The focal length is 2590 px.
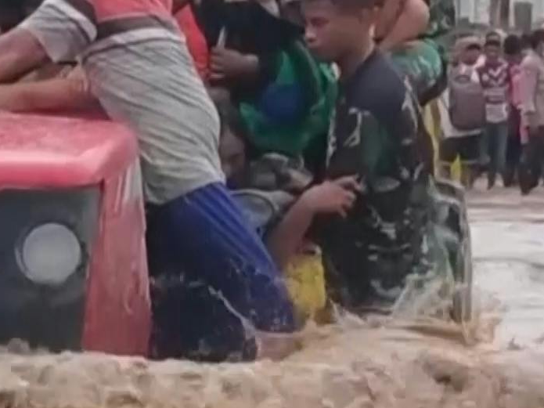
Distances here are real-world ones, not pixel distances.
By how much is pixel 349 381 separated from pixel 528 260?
968cm

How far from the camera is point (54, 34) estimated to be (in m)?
6.37

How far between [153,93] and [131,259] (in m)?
0.55

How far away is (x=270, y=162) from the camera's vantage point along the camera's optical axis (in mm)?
7769

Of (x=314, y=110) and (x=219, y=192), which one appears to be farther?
(x=314, y=110)

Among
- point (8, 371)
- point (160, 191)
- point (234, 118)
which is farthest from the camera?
point (234, 118)

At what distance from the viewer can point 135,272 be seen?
615 cm

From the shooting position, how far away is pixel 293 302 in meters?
7.09

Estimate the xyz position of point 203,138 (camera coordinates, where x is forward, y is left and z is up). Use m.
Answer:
(6.60, 0.17, 0.17)

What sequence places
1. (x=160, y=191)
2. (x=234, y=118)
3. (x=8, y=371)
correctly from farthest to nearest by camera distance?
1. (x=234, y=118)
2. (x=160, y=191)
3. (x=8, y=371)

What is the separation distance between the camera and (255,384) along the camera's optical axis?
5.82 metres

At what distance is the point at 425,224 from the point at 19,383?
2.74m

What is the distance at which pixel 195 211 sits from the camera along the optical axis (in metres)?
6.53

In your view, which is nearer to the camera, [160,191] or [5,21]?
[160,191]

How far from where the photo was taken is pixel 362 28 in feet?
24.4

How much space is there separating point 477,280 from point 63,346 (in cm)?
840

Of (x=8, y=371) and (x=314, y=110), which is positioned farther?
(x=314, y=110)

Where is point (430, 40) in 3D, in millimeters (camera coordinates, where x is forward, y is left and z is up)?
(8822, -539, 558)

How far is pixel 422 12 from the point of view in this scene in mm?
8499

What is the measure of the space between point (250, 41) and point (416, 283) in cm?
94

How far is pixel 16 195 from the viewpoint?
5798 millimetres

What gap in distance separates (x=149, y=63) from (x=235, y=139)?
50.0 inches

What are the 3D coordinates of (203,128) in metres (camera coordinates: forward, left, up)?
(6.62, 0.17, 0.19)
